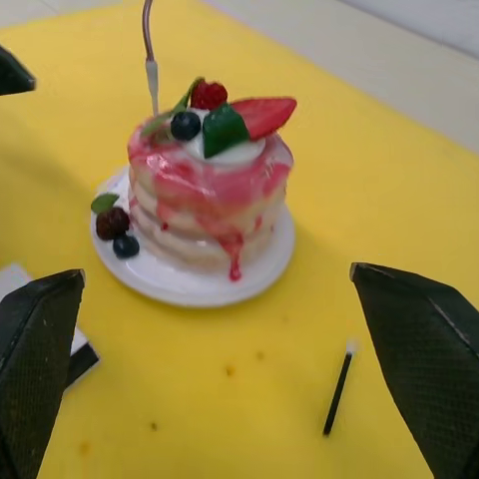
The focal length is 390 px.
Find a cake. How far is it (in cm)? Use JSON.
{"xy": [212, 162], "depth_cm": 17.3}
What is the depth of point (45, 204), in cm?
24.8
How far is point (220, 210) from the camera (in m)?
0.175
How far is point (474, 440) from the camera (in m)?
0.062
